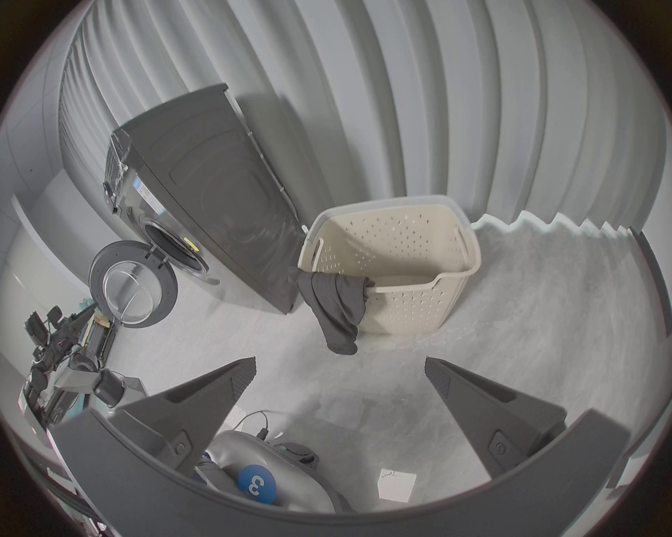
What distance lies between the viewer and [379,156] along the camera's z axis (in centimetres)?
61.9

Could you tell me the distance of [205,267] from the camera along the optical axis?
56.9 centimetres

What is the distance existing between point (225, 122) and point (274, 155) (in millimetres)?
277

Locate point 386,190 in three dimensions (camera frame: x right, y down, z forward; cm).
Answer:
(21.6, -33.3, 72.7)

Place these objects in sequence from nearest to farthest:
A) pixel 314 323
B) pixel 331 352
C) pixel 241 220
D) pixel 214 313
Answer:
pixel 241 220, pixel 331 352, pixel 314 323, pixel 214 313

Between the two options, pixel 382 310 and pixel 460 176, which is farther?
pixel 460 176

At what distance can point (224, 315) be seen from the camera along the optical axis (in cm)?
91.2

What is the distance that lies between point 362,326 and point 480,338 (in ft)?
1.293

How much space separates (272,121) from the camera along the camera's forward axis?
1.933 feet

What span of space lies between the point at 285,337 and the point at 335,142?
82.2 centimetres

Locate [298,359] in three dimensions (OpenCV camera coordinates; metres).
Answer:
(-0.143, 0.346, 0.636)

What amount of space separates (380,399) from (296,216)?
778 millimetres

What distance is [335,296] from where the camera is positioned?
350 millimetres

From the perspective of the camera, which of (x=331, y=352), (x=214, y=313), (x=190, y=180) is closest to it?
(x=190, y=180)

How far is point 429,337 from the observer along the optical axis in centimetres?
53.4

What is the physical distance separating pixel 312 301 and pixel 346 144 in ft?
2.152

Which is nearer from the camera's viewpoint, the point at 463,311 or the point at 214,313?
the point at 463,311

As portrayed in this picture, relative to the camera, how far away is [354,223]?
539 millimetres

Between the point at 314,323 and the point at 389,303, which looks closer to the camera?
the point at 389,303

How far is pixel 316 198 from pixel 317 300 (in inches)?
26.18

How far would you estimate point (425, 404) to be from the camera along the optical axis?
0.417 meters

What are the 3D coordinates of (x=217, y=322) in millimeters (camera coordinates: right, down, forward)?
(-672, 311, 893)

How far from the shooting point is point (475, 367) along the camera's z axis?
423 mm
